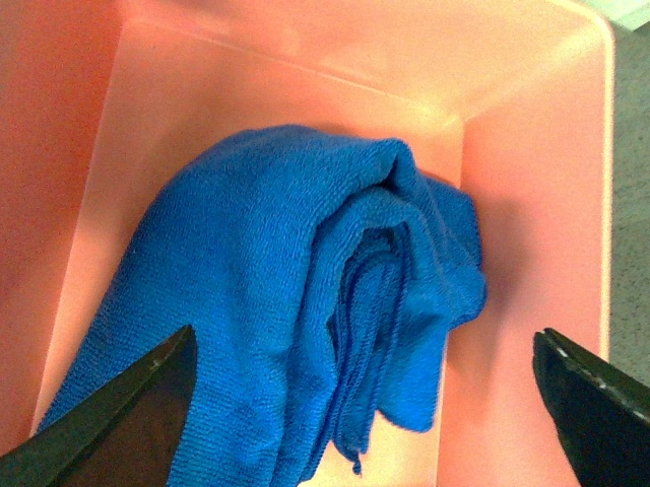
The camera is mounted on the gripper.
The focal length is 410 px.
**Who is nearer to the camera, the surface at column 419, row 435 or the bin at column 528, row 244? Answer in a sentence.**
The closer one is the bin at column 528, row 244.

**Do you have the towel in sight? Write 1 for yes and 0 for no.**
1

